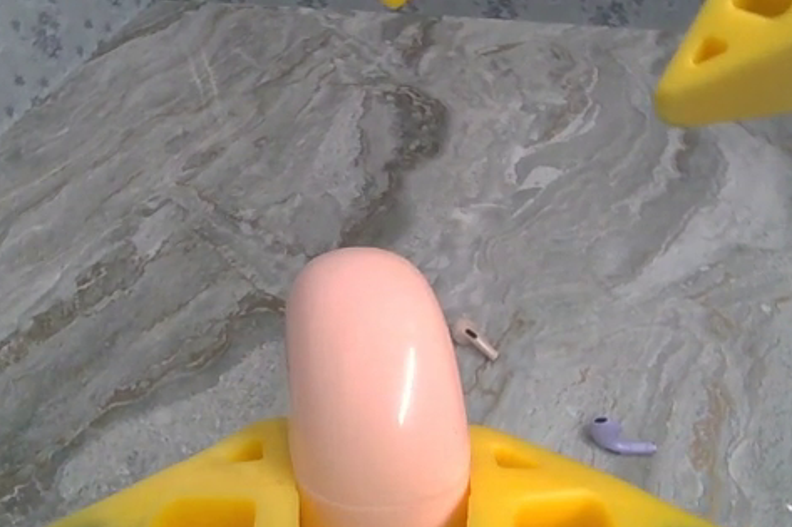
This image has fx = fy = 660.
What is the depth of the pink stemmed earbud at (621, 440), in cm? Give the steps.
True size ≈ 3.2 cm
Opposite edges: (590, 425), (649, 454)
Size in pixels = √((649 − 590)² + (454 − 425)²) = 66 px
Distance from the camera = focal length × true size ÷ size in pixels = 660 × 3.2 ÷ 66 = 32.0 cm
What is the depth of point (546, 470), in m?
0.074
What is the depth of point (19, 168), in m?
0.583
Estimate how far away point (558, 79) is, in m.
0.573
